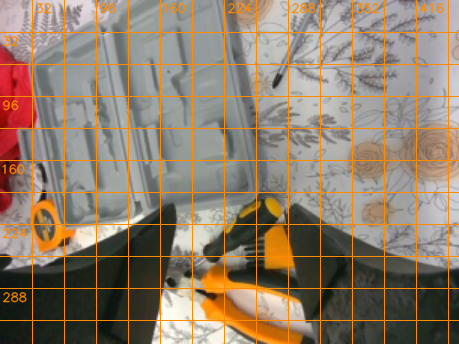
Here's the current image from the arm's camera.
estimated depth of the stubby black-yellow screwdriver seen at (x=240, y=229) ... 224 mm
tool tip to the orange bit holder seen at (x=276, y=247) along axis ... 21 mm
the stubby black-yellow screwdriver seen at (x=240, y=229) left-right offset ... Right 7 mm
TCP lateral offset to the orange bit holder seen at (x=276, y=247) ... Right 37 mm
